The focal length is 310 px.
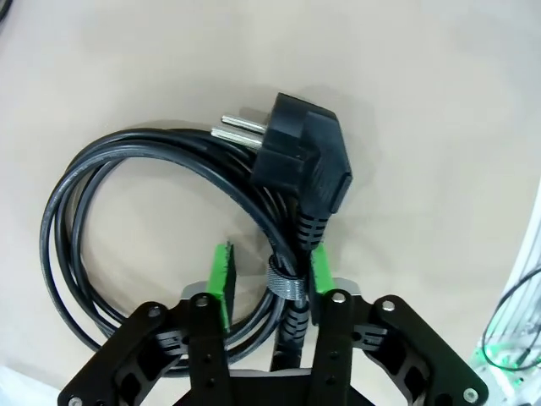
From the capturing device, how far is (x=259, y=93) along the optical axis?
12.6 cm

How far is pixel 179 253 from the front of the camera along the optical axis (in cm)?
16.1

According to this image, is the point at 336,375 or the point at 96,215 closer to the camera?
the point at 336,375

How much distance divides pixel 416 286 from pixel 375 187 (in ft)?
0.231

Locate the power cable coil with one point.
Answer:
[126, 154]

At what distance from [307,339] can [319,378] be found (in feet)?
0.389

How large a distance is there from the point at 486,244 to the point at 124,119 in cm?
20.9

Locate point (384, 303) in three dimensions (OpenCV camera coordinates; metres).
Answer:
(0.044, 0.036, 0.107)

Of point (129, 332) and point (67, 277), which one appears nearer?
point (129, 332)

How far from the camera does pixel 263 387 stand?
0.255 ft

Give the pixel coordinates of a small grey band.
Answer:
[286, 284]

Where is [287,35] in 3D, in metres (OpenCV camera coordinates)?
(0.008, -0.072, 0.115)

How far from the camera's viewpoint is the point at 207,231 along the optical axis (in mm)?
154

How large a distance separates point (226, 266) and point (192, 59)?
93 mm

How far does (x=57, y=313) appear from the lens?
0.635 ft

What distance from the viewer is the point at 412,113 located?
125mm

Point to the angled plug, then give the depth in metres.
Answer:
(303,161), 0.111 metres

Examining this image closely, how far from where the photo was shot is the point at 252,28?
114 millimetres

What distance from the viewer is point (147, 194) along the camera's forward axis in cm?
14.7

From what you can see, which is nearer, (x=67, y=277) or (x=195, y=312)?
(x=195, y=312)
